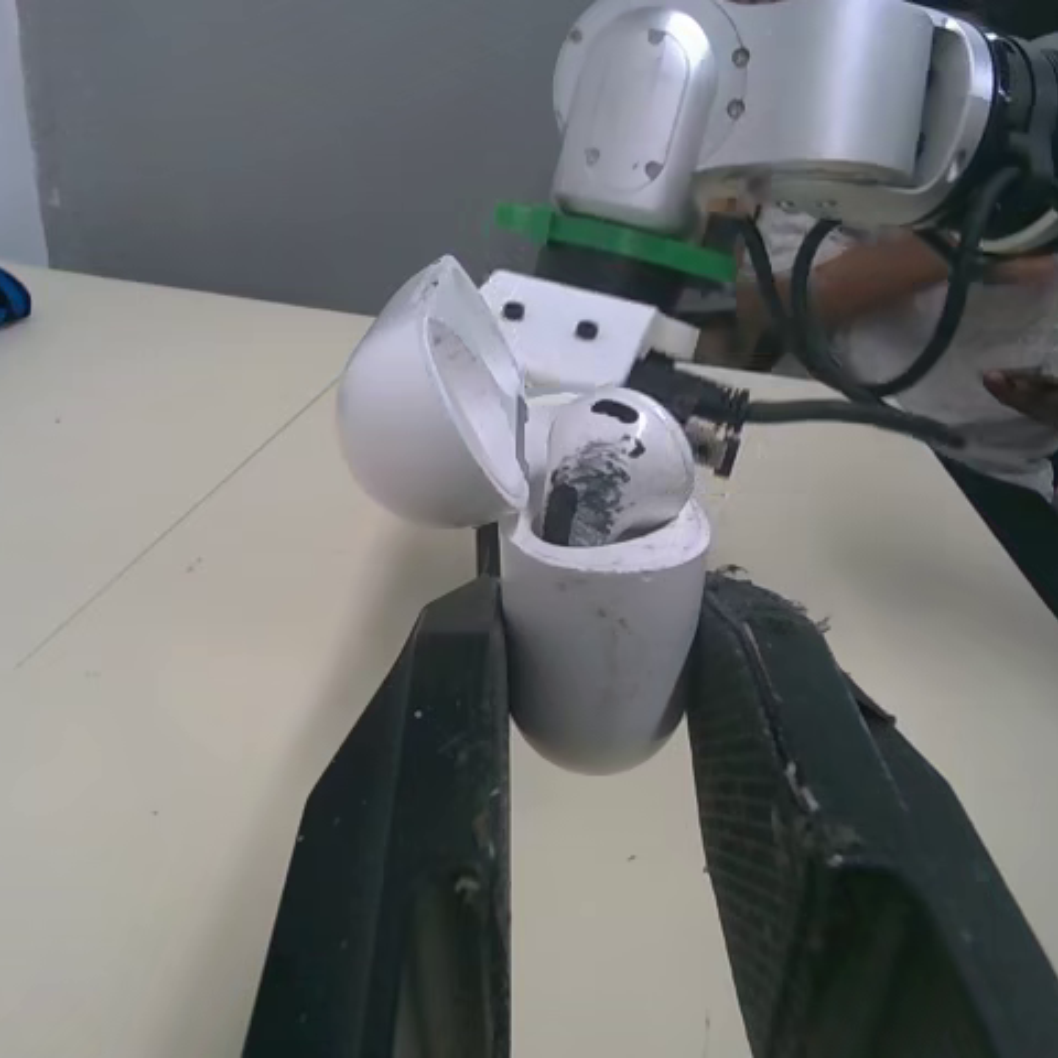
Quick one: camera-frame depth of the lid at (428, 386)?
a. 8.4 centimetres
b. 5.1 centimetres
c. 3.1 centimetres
a. 8.4 centimetres
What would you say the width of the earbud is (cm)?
1.3 centimetres.
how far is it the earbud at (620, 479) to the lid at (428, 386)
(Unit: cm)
2.1 centimetres.
